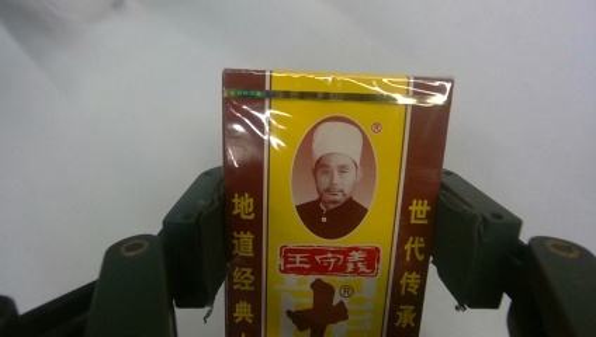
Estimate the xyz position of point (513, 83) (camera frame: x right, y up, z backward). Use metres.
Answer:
(0.120, 0.047, -0.168)

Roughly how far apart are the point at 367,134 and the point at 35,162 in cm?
18.8

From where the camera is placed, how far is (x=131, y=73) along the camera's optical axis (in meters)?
0.181

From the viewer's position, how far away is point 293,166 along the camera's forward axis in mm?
79

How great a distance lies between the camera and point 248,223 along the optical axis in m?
0.082

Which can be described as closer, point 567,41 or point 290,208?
point 290,208

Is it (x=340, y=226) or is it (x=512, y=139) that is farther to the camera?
(x=512, y=139)

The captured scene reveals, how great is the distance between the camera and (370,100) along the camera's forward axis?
2.97 inches

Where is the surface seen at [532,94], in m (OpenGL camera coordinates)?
(0.128, 0.040, -0.166)

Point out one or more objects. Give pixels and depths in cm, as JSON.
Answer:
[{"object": "yellow box", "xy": [336, 204], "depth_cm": 8.0}]

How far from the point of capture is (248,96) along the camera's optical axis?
76 millimetres

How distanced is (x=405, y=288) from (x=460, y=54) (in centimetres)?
14.8

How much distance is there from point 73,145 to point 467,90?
22.2 centimetres

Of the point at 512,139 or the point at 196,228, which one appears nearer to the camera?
the point at 196,228

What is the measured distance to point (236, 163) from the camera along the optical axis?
7.9cm

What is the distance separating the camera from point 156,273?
0.189 ft

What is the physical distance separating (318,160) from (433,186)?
0.101 ft

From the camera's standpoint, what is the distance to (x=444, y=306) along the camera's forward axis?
0.139 metres
